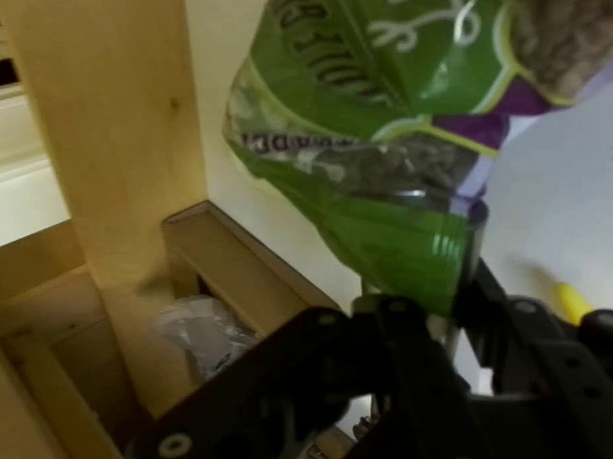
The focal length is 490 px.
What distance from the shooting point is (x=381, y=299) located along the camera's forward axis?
0.13 metres

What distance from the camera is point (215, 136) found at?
1.136ft

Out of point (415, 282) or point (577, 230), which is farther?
point (577, 230)

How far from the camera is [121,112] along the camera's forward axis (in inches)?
12.32

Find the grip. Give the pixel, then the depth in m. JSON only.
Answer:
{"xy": [411, 355], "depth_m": 0.097}

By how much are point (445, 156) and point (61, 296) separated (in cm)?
33.4

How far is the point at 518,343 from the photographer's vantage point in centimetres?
10.7

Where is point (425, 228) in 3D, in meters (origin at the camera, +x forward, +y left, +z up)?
(0.126, -0.031, 0.000)

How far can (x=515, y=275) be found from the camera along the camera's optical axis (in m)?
0.20

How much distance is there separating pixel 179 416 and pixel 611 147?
0.472ft

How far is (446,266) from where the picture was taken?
0.13m

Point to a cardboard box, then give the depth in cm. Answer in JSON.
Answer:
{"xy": [245, 264], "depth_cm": 36.3}

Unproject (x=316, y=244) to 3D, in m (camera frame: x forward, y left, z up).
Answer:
(0.309, -0.007, -0.009)

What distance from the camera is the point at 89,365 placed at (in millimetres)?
421

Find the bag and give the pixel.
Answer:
[379,91]

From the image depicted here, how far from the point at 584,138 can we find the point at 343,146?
85mm

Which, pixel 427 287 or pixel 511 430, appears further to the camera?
pixel 427 287

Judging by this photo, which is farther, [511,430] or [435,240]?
[435,240]

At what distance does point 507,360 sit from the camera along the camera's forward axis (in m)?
0.12

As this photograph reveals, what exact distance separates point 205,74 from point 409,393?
280mm
